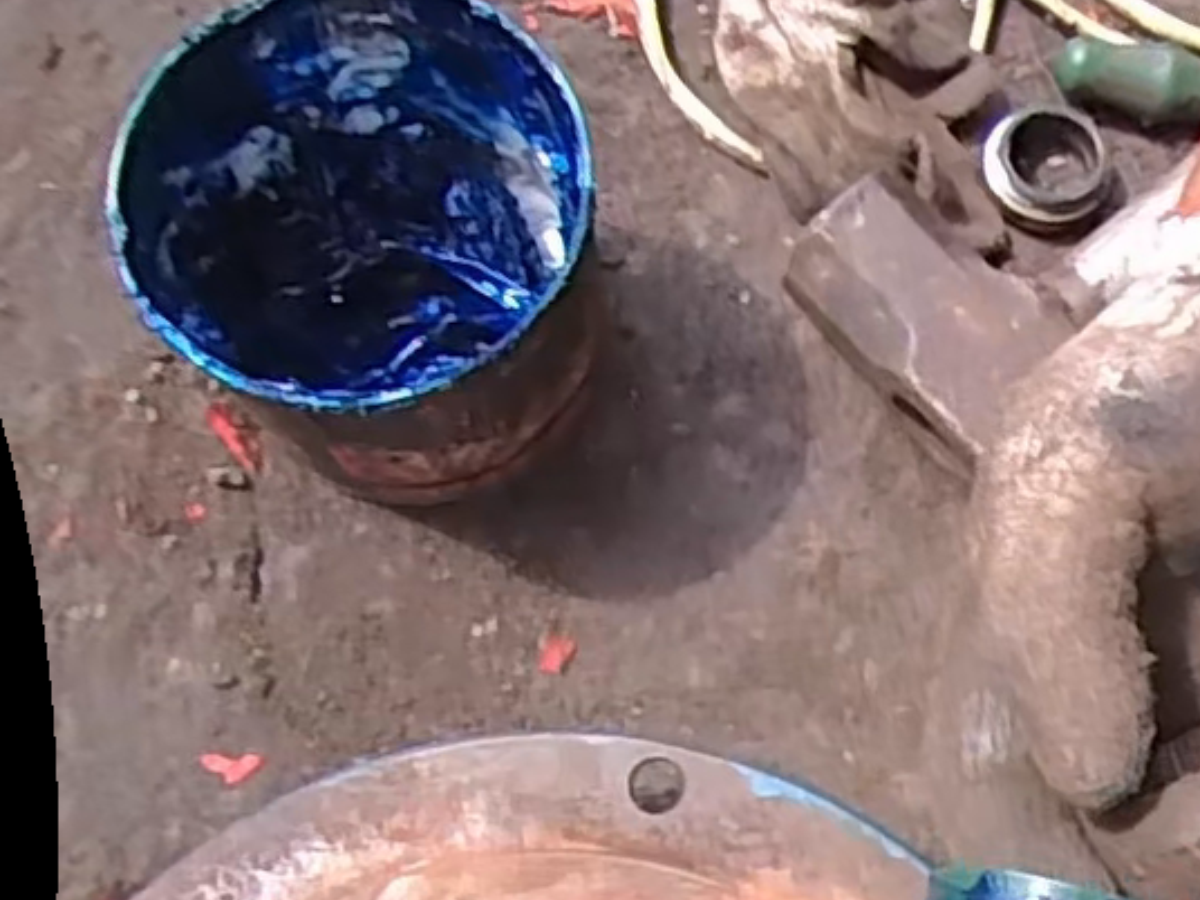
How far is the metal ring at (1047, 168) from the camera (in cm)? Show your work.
Edge pixels: (981, 168), (1112, 168)
Real size ≈ 4.3 cm
Size in the image = 1112 − 981 = 131 px
Focal length ≈ 1380 px
Distance from the camera = focal length × real size ÷ size in the image = 1380 × 4.3 ÷ 131 = 45.3 cm
